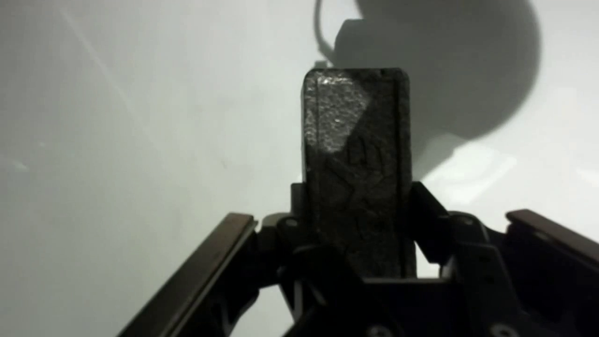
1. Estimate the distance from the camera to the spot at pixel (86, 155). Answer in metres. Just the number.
0.298
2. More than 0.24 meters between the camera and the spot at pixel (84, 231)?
yes
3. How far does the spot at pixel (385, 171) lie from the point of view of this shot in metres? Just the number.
0.157
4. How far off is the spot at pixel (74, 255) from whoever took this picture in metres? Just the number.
0.298
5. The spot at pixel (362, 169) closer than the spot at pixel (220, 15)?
yes
